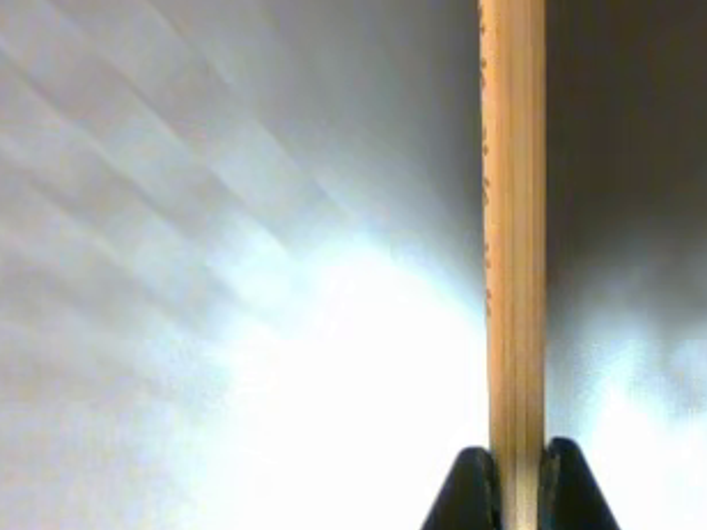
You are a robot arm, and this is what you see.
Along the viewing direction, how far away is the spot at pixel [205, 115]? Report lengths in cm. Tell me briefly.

The spot at pixel [205, 115] sits about 13.9 centimeters away.

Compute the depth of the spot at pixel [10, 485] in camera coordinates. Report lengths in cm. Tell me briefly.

Roughly 17.3 centimeters.

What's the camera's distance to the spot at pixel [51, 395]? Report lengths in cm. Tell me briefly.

I'd estimate 16.4 centimeters.

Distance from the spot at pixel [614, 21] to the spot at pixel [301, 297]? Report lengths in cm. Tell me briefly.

The distance is about 7.4 centimeters.

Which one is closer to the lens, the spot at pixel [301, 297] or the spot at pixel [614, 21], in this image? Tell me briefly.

Looks like the spot at pixel [614, 21].

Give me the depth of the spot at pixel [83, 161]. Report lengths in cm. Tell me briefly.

Estimated at 14.9 centimeters.

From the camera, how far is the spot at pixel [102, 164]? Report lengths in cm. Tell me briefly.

The depth is 14.8 centimeters.

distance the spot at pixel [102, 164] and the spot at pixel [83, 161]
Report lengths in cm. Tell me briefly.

It comes to 0.4 centimeters.

